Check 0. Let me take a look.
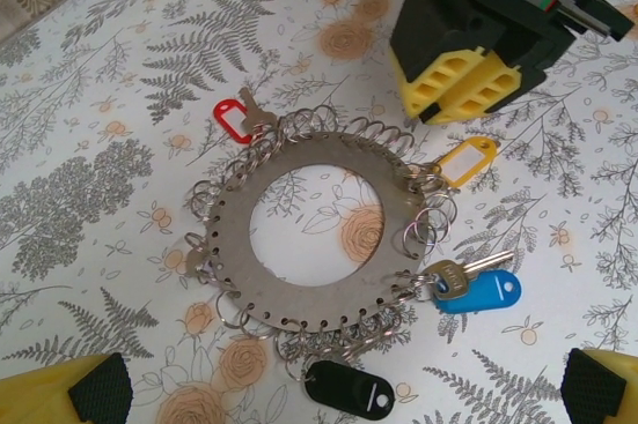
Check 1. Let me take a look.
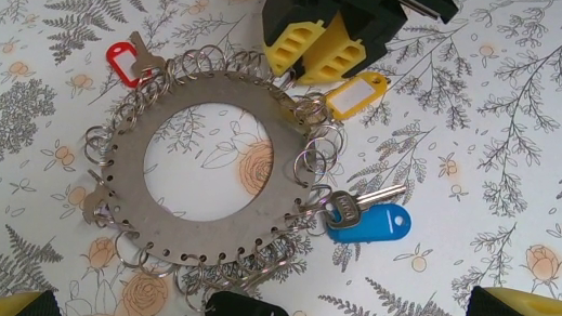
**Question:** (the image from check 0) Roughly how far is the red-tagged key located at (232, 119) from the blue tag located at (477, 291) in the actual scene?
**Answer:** Just about 21.2 cm.

